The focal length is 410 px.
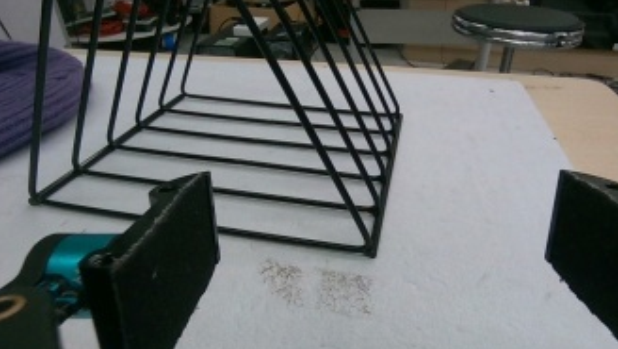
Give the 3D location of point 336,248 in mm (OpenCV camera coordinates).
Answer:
(14, 35, 197)

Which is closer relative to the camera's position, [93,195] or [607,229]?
[607,229]

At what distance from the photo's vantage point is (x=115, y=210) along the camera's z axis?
0.233 meters

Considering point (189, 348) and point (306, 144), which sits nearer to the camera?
point (189, 348)

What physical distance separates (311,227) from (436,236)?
0.211 ft

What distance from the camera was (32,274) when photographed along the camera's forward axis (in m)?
0.073

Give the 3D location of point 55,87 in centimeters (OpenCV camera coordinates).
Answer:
(-19.0, -6.5, 32.0)

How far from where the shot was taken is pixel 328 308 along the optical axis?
16.9cm

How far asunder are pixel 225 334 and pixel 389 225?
9.7 centimetres

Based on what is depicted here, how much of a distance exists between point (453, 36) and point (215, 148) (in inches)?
67.55

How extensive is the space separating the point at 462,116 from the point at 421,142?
6.2 centimetres

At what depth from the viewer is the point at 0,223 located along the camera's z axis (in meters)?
0.223

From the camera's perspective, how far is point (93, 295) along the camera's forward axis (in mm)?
64

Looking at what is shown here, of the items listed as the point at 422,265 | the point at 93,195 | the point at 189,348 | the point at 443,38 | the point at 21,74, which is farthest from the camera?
the point at 443,38

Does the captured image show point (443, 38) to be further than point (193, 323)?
Yes

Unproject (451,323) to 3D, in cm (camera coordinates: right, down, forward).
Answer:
(5.7, 6.0, 16.0)

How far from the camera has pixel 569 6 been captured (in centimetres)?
207.8

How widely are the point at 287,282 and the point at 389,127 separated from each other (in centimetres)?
17.2

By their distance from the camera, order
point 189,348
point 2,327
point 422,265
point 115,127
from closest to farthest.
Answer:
point 2,327 < point 189,348 < point 422,265 < point 115,127

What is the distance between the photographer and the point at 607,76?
84.66 inches

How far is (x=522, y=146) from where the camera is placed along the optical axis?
0.923 feet

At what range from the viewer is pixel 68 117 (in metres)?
0.325

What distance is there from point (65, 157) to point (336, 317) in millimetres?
219
